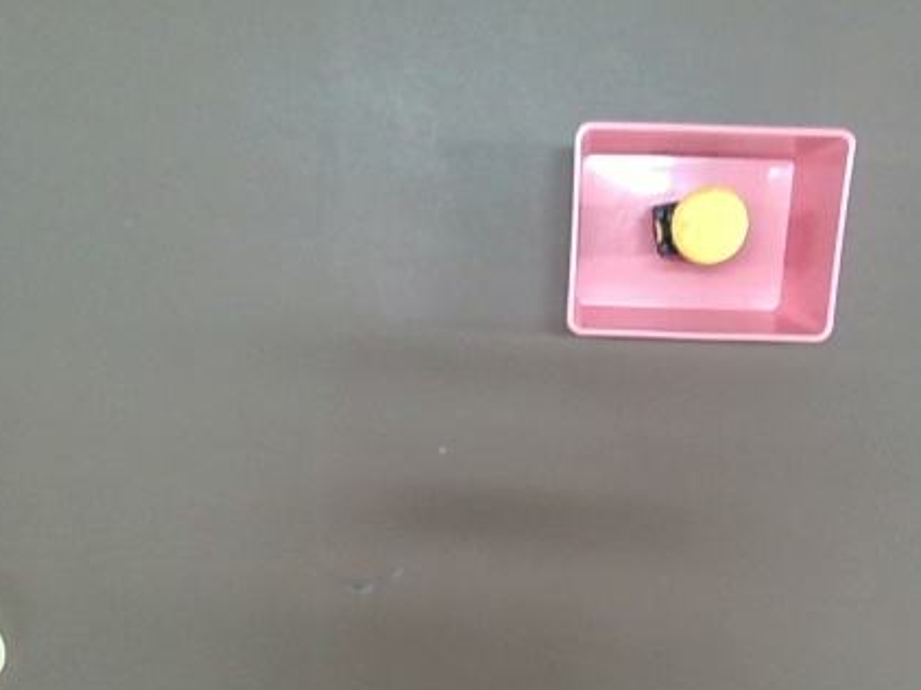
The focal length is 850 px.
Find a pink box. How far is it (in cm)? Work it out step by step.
Location: (629, 291)
Edge pixels: (572, 228), (841, 237)
Span in pixels = √((841 - 572)² + (237 - 228)²) = 269 px
Physical span ≈ 15.3 cm
Depth = focal length × physical span / span in pixels = 850 × 15.3 / 269 = 48.3 cm
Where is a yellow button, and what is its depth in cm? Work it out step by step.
Location: (712, 215)
Edge pixels: (709, 186), (709, 263)
Span in pixels = 263 - 186 = 77 px
Physical span ≈ 3.8 cm
Depth = focal length × physical span / span in pixels = 850 × 3.8 / 77 = 41.9 cm
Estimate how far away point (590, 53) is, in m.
0.486
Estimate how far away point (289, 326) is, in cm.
53.0
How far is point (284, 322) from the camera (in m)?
0.529
